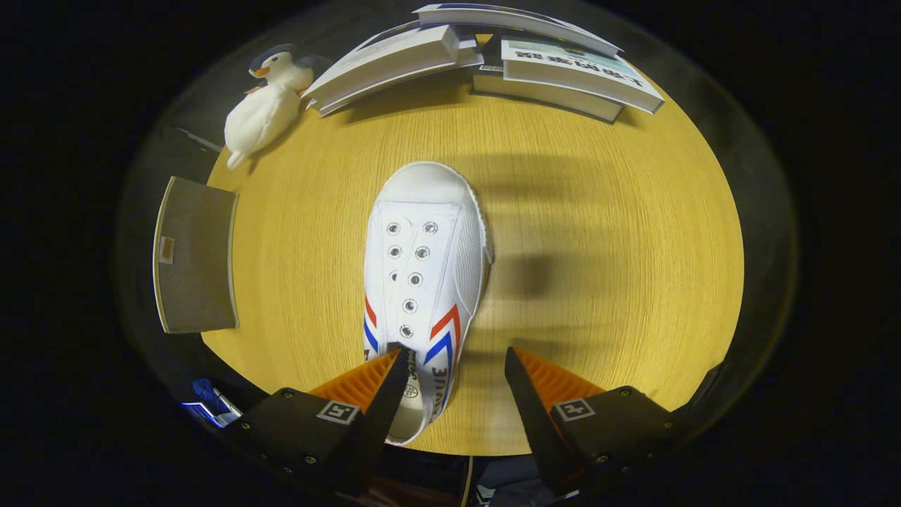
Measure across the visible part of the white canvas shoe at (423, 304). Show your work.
Physical size ~ 7.7 cm
Edge pixels: (364, 296), (476, 312)
Apparent size = sqrt((476 - 364)**2 + (312 - 296)**2) = 113 px
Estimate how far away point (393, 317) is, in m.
0.142
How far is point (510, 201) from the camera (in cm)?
17.8
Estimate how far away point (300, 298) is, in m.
0.211
